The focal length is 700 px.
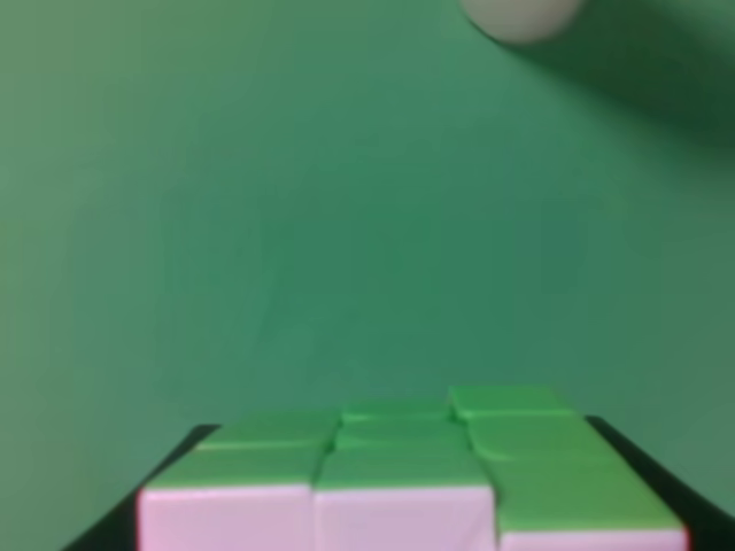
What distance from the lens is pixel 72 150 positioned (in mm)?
259

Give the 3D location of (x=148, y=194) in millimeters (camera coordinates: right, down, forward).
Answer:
(-80, -30, 256)

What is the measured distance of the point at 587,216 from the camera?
0.830 feet

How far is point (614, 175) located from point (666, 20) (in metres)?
0.064

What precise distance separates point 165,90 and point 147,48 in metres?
0.018

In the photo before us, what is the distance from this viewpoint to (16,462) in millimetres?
240

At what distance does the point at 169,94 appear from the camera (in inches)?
10.32

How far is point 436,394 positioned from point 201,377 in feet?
0.269

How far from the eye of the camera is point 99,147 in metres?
0.259

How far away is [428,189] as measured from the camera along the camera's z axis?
0.255 metres

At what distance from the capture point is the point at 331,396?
24.3 centimetres

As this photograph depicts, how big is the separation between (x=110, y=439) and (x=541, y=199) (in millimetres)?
173

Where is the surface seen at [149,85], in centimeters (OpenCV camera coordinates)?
(-8.2, -7.1, 26.3)

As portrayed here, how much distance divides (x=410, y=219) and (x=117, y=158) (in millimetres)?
109

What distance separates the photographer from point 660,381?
0.244m

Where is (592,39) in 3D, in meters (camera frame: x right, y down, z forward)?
(0.083, -0.089, 0.264)

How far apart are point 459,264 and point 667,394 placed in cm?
8.4

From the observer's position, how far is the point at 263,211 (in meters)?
0.254
